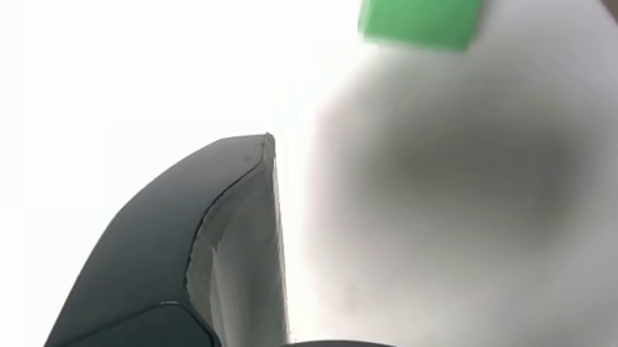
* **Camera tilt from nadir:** 19 deg
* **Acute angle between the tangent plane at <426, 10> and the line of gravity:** 89 deg
